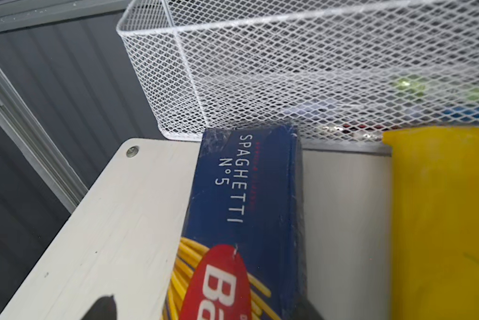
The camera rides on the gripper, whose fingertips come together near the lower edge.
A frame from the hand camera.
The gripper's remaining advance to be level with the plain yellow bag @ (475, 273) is 1 inch.
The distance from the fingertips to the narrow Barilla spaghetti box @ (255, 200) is 3 inches.
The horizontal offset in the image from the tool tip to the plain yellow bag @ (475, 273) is 4 inches right.
